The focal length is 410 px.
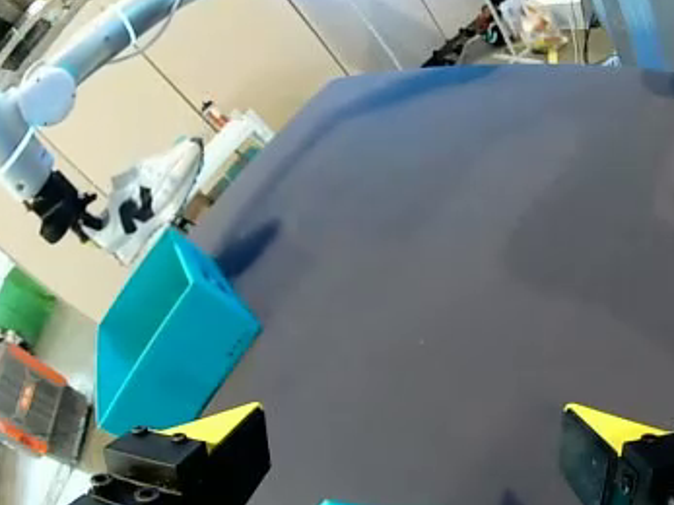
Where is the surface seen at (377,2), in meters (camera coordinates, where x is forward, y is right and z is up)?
(2.309, 0.195, 1.617)

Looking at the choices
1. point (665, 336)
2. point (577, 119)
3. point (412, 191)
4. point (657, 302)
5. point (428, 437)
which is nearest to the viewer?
point (665, 336)

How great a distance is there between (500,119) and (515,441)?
47.8 cm

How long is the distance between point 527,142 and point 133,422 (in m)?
0.728

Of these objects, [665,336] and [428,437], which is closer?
[665,336]

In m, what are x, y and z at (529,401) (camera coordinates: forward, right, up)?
(0.312, 0.163, -0.131)

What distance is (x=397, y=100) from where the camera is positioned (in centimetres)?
85.6

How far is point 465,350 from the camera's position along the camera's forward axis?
1.275 ft

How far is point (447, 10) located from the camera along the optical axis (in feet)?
8.249

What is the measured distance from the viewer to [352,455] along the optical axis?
15.63 inches

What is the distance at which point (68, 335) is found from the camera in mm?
3135

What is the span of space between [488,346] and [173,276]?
75.0 centimetres

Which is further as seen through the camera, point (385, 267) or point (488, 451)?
point (385, 267)

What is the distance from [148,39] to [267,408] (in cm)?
222.9

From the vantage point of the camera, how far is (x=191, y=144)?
65.8 centimetres

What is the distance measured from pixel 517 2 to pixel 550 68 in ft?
6.751

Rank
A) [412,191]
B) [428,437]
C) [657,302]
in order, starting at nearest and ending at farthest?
[657,302] → [428,437] → [412,191]

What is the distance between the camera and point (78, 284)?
244.1 cm

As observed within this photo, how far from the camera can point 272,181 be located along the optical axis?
1.002 metres

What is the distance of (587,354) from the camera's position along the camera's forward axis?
0.300 metres

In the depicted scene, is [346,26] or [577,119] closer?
[577,119]

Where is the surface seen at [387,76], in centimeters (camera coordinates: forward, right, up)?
(98.7, 11.6, 45.4)

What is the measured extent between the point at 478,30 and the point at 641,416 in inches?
119.09
